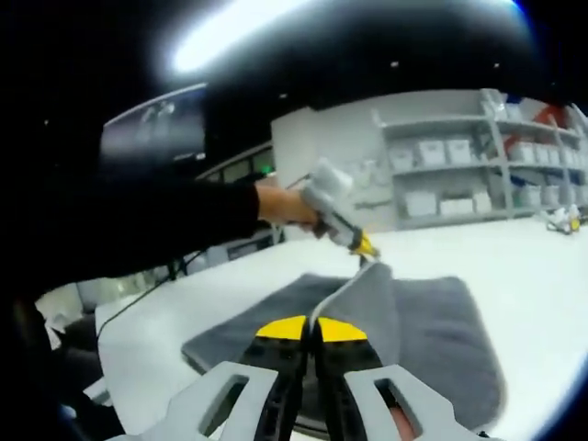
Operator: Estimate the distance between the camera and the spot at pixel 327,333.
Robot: The z-distance from the camera to the spot at pixel 327,333 is 3.5 inches.
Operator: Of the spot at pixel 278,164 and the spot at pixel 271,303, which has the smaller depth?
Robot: Weighing the spot at pixel 278,164 against the spot at pixel 271,303 for camera distance, the nearer is the spot at pixel 271,303.
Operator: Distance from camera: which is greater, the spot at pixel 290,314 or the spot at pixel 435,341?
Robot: Checking the spot at pixel 290,314 against the spot at pixel 435,341, the farther from the camera turns out to be the spot at pixel 290,314.
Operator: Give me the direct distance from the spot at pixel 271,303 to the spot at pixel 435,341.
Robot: The Euclidean distance from the spot at pixel 271,303 to the spot at pixel 435,341 measures 10.6 inches.
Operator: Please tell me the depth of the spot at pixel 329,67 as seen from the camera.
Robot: From the viewpoint of this photo, the spot at pixel 329,67 is 72.0 inches away.
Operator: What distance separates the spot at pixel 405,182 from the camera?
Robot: The scene depth at the spot at pixel 405,182 is 93.2 inches.
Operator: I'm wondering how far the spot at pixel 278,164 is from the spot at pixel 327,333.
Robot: The straight-line distance between the spot at pixel 327,333 and the spot at pixel 278,164 is 123.1 inches.
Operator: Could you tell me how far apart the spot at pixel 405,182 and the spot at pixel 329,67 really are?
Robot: Taking depth into account, the spot at pixel 405,182 and the spot at pixel 329,67 are 72.6 inches apart.
